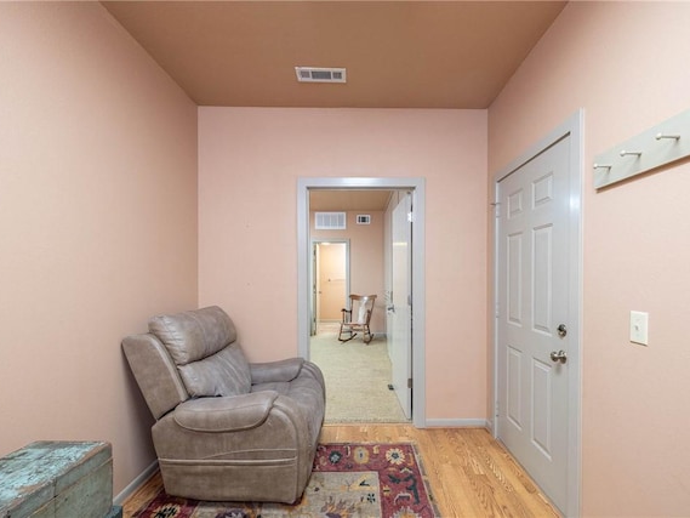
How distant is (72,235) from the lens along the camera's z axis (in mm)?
1541

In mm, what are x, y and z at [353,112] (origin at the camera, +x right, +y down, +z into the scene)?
(74, -1232, 2753)

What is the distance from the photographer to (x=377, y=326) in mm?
6638

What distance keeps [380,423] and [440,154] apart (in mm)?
2333

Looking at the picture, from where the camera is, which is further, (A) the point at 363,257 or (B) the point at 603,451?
(A) the point at 363,257

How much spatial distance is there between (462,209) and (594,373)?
159cm

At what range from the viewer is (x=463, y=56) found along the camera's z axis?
81.4 inches

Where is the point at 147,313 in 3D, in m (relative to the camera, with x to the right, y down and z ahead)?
(-1.22, 0.34, 2.06)

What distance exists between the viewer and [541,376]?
75.9 inches

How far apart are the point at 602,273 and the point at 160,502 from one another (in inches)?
101

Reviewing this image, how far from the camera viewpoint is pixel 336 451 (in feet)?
7.67

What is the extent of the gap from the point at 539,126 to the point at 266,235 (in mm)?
2090

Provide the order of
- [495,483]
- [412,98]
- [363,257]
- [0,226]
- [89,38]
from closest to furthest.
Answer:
[0,226] → [89,38] → [495,483] → [412,98] → [363,257]

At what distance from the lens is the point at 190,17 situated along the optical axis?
1762mm

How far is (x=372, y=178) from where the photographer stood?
275 cm

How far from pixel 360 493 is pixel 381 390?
1.72 meters

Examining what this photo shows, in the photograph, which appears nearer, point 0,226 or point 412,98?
point 0,226

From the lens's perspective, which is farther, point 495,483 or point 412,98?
point 412,98

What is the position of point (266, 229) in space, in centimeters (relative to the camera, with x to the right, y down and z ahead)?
(-66, -24, 276)

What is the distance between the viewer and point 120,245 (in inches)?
72.9

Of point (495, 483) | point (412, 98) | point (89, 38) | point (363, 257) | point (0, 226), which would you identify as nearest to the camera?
point (0, 226)

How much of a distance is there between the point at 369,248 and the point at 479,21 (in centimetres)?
523

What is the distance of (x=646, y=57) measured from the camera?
1.21 meters
